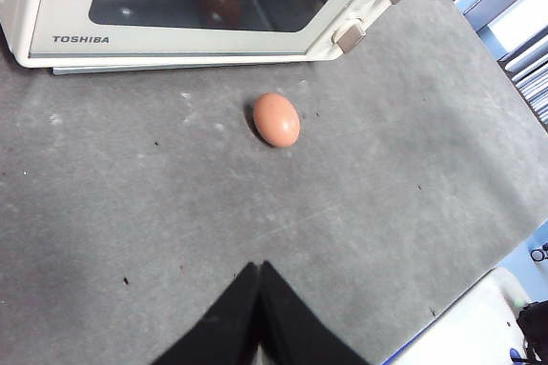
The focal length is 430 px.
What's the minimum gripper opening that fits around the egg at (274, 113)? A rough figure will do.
roughly 0.04 m
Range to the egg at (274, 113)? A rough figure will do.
roughly 0.43 m
